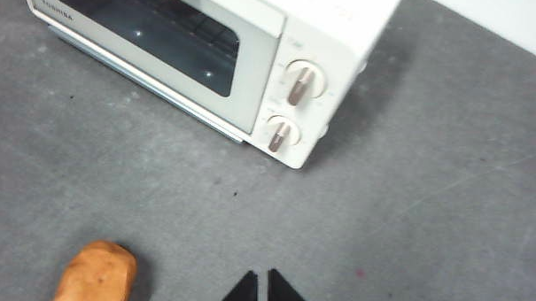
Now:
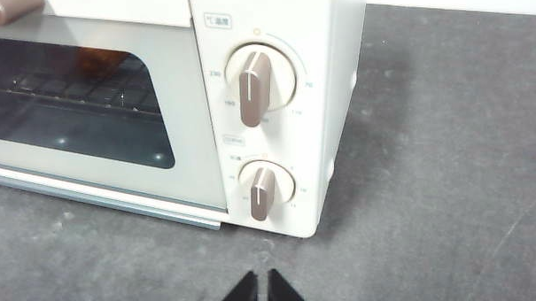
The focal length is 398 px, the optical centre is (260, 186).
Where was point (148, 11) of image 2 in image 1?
[258, 19]
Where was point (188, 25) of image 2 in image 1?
[276, 36]
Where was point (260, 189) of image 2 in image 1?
[280, 136]
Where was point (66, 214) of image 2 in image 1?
[133, 94]
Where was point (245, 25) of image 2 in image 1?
[310, 52]
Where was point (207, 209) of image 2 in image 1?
[237, 129]
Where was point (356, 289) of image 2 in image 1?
[310, 207]
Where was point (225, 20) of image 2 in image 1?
[299, 45]
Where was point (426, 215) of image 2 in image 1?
[370, 177]
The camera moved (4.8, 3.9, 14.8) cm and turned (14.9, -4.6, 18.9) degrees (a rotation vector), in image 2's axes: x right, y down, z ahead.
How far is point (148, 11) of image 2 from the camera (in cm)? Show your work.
In image 1: (258, 19)
Lens distortion: small
With the camera's turn undone = (258, 19) rotated by (-14.9, 4.6, -18.9) degrees = (255, 133)
Disparity in y = 133 − 11 = 122 px
Pixels from centre = 133 − 186 = -53 px
Depth = (focal length × move down − pixels from centre × move ahead) ÷ disparity = (398 × 3.9 − (-53) × 14.8) ÷ 122 = (1552.2 − (-784.4)) ÷ 122 = 2336.6 ÷ 122 = 19.2 cm
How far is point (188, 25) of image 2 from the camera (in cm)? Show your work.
In image 1: (276, 36)
Lens distortion: small
With the camera's turn undone = (276, 36) rotated by (-14.9, 4.6, -18.9) degrees = (275, 142)
Disparity in y = 142 − 25 = 117 px
Pixels from centre = 142 − 186 = -44 px
Depth = (focal length × move down − pixels from centre × move ahead) ÷ disparity = (398 × 3.9 − (-44) × 14.8) ÷ 117 = (1552.2 − (-651.2)) ÷ 117 = 2203.4 ÷ 117 = 18.8 cm
